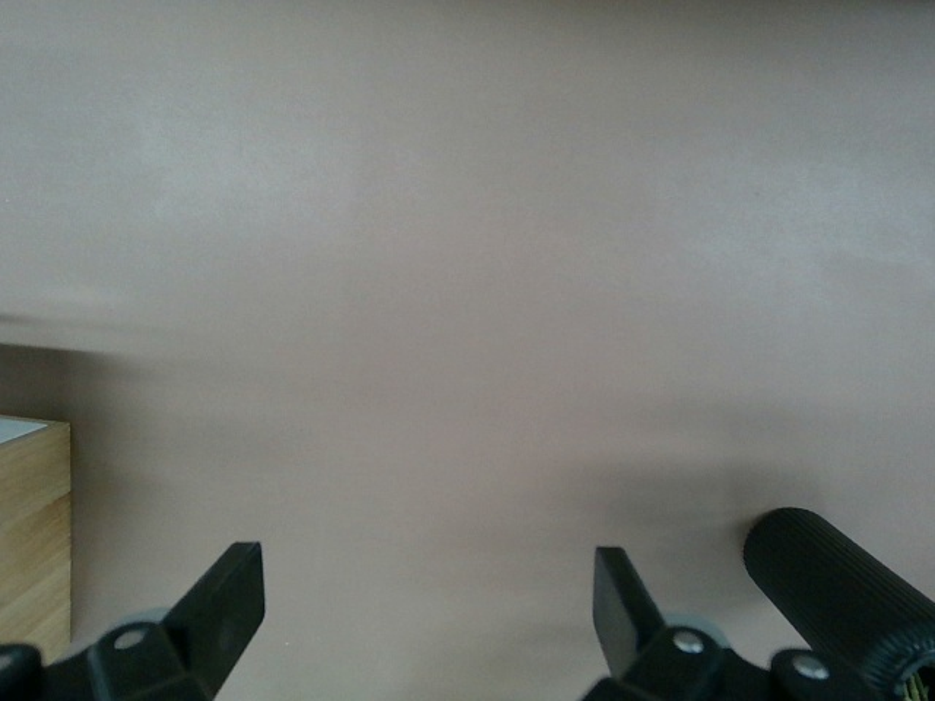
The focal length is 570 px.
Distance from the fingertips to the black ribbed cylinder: 16.8 in.
